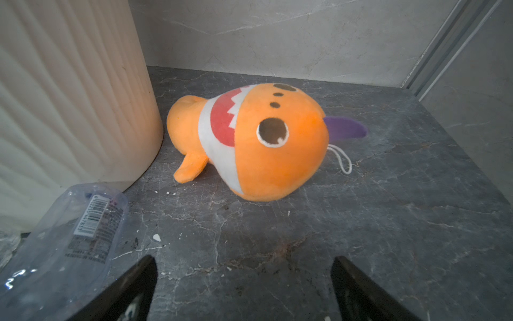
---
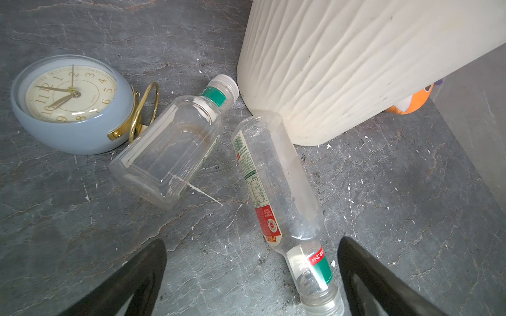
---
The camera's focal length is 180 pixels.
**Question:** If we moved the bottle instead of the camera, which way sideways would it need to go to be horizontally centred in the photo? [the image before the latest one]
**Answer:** Right.

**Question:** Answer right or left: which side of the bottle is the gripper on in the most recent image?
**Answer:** Right.

